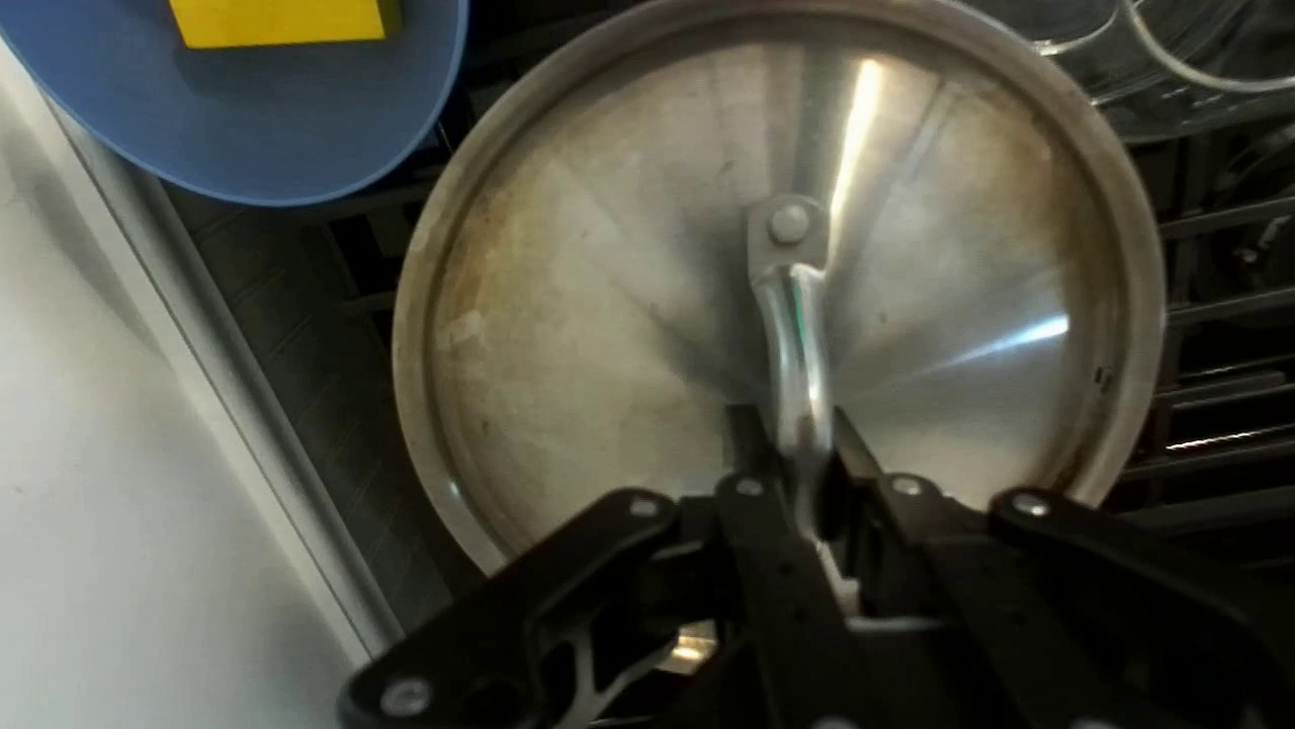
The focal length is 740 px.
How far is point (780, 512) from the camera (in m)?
0.120
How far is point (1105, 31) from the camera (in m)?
0.311
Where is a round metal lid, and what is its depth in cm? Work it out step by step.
Location: (878, 107)
Opposite edges: (397, 305), (1153, 221)
Size in pixels = sqrt((1153 - 397)^2 + (305 - 221)^2) = 761 px
Actual size: about 17.5 cm
Depth = focal length * actual size / size in pixels = 740 * 17.5 / 761 = 17.0 cm
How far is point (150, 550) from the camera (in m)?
0.391
